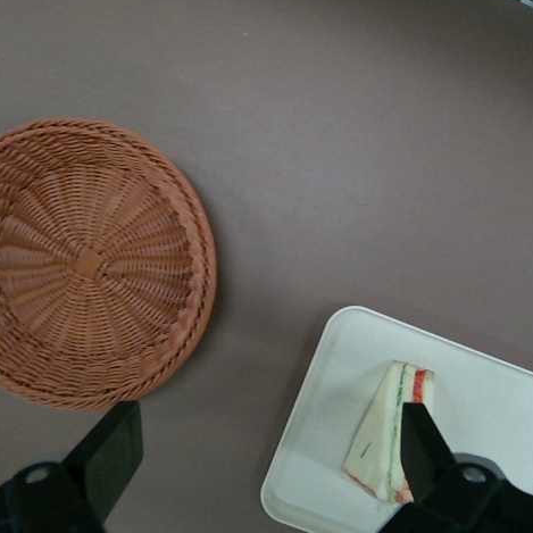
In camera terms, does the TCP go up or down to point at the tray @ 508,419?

Shift down, then it points at the tray @ 508,419.

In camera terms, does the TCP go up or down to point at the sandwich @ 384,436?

Shift down, then it points at the sandwich @ 384,436.

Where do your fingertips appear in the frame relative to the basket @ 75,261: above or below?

In the frame, the fingertips are below the basket @ 75,261.

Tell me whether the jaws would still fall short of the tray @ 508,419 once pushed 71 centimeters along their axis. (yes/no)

no

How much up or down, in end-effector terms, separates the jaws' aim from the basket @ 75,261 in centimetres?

Roughly 0.4 centimeters up.

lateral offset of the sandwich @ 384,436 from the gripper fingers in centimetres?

Roughly 8.8 centimeters right.

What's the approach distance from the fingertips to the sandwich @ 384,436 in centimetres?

That'd be 24.1 centimeters.

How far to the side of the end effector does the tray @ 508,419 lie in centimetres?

It comes to 24.2 centimeters right.

